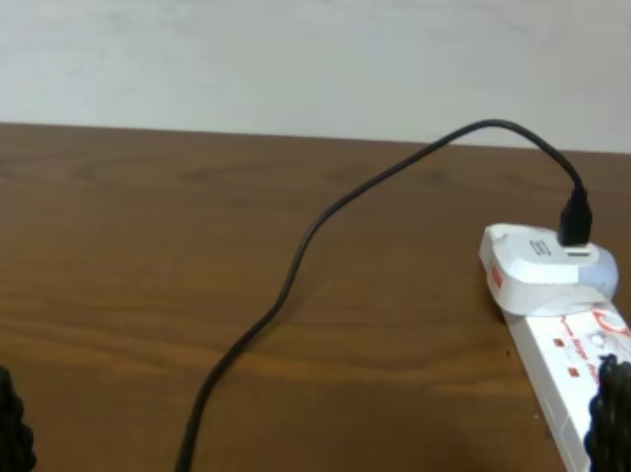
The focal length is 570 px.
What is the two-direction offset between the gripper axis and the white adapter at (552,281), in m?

0.141 m right; 0.091 m down

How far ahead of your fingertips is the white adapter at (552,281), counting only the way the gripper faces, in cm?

~20.7 cm

